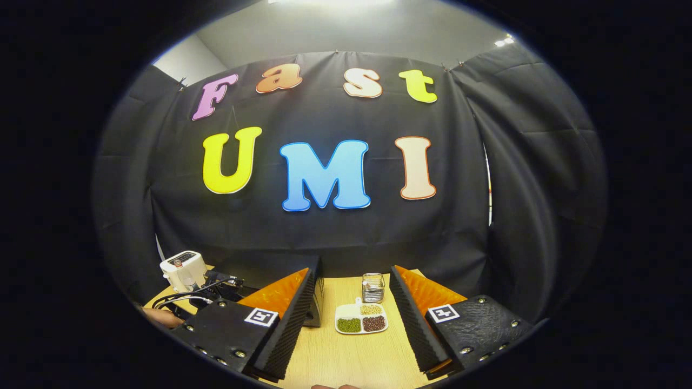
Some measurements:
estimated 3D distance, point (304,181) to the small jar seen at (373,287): 49.9 cm.
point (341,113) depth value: 60.2 cm.
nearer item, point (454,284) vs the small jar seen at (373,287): The small jar seen at (373,287).
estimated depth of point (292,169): 61.7 cm.
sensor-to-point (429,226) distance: 67.5 cm.
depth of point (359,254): 67.7 cm.
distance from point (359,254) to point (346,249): 5.8 cm.
